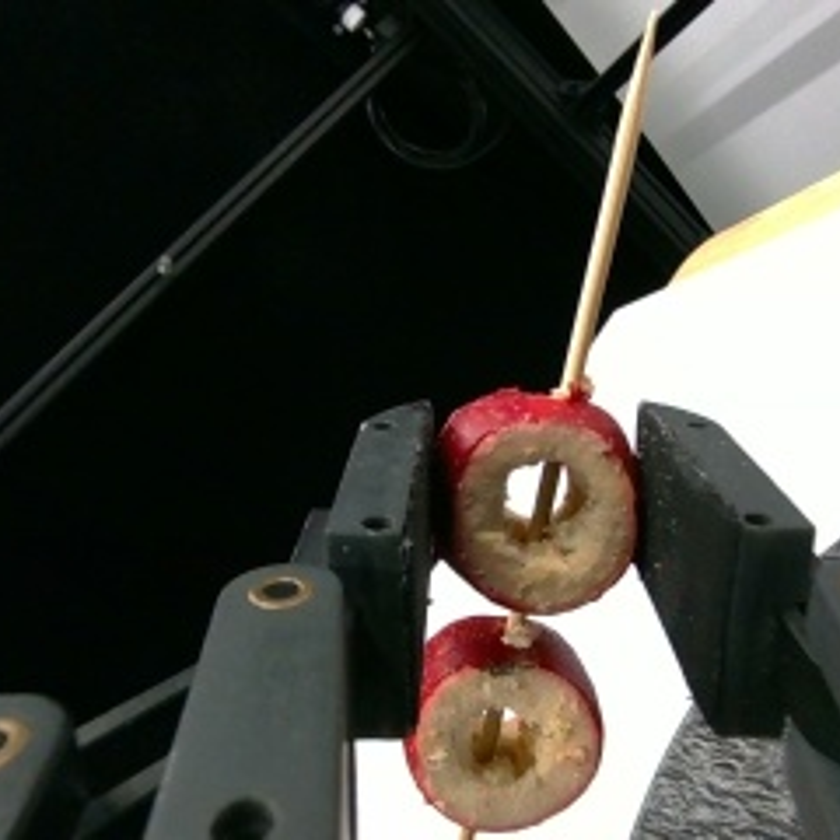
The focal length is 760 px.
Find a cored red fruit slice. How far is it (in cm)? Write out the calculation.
Location: (540, 572)
Opposite edges: (453, 502), (635, 502)
Apparent size = 635 − 453 = 182 px
True size ≈ 2.6 cm
Depth = focal length × true size ÷ apparent size = 760 × 2.6 ÷ 182 = 10.9 cm
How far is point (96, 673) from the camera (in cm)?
117.6
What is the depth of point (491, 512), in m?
0.109
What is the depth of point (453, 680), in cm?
10.1
